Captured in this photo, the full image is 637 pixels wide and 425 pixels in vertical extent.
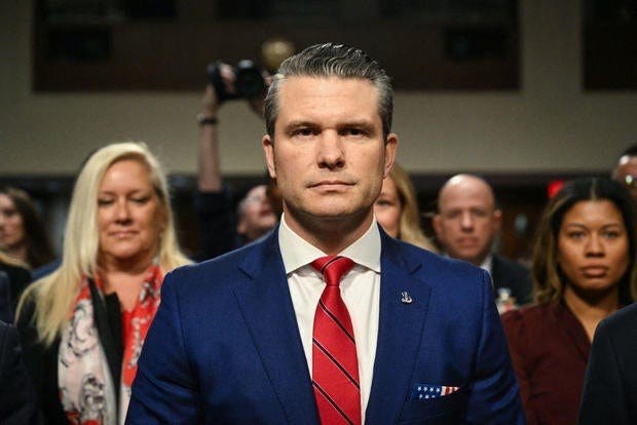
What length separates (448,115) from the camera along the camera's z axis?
7.31 meters

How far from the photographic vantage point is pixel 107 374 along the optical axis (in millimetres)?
2086

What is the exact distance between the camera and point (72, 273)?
221 cm

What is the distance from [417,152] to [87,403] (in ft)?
18.0

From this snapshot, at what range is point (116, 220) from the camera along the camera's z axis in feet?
7.24

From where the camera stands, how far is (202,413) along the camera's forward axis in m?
1.40

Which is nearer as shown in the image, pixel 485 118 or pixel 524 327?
pixel 524 327

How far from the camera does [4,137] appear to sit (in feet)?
23.6

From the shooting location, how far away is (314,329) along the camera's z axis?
1.40 metres

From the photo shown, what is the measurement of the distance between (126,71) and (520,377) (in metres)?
5.83

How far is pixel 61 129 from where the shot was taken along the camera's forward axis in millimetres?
7156

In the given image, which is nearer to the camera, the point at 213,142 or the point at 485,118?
the point at 213,142

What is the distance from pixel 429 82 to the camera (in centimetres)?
737

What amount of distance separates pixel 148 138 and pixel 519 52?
310 centimetres

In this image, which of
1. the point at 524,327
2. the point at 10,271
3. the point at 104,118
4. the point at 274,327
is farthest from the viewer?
the point at 104,118

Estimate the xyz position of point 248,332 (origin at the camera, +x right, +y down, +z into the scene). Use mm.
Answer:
(-109, 186, 1394)

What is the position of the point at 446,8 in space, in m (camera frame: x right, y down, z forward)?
(1.08, -1.72, 7.55)

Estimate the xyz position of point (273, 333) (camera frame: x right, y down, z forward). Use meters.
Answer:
(-0.07, 0.19, 1.38)

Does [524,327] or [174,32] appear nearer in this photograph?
[524,327]

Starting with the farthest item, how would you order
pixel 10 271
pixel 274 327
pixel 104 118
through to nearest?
pixel 104 118
pixel 10 271
pixel 274 327

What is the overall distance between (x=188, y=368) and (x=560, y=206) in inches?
46.6

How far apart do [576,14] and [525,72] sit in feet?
2.06

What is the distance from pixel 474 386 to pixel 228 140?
6.02 meters
